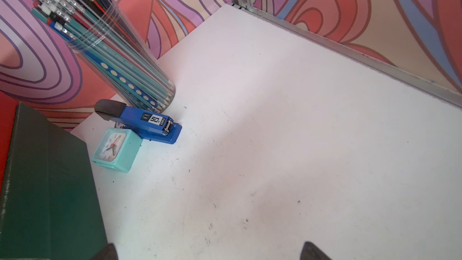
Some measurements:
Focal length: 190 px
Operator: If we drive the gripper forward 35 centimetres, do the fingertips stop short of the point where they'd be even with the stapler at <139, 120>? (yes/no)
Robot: no
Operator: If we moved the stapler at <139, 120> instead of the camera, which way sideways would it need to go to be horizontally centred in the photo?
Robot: right
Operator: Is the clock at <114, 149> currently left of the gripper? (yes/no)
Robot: yes
